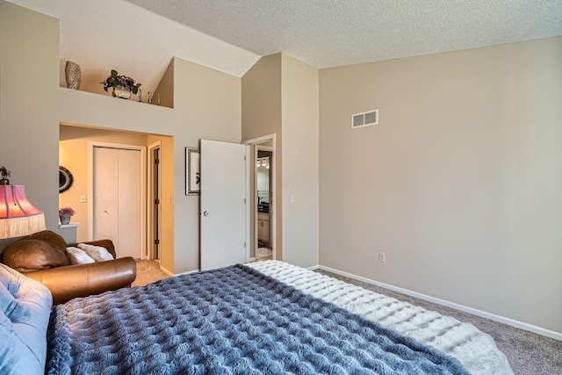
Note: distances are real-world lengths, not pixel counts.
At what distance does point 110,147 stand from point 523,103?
17.5 ft

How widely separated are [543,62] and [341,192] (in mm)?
2363

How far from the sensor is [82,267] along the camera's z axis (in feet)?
6.79

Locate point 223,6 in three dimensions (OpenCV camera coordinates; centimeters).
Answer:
(-57, -178, 269)

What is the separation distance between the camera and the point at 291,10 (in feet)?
8.58

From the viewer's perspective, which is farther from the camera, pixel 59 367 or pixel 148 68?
pixel 148 68

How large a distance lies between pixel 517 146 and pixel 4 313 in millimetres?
3607

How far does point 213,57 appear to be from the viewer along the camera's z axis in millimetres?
3990

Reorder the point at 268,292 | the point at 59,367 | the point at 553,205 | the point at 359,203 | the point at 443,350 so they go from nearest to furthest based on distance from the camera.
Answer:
the point at 59,367
the point at 443,350
the point at 268,292
the point at 553,205
the point at 359,203

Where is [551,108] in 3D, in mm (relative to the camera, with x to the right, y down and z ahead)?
(2300, -673, 2326)

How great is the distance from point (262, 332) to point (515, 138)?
2774mm

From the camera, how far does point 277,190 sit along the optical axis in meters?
3.77

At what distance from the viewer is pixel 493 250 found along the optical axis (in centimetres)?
261

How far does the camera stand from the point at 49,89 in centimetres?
290

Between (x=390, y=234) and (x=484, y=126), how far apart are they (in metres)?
1.49

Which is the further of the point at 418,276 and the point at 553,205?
the point at 418,276

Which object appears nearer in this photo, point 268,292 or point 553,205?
point 268,292

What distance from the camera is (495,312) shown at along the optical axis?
261 centimetres

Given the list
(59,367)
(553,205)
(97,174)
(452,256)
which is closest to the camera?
(59,367)

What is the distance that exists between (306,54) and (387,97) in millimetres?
1194

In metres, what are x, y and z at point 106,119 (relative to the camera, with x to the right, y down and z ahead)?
(-2.09, -0.81, 3.27)

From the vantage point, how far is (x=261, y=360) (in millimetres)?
1022

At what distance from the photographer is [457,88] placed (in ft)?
9.26
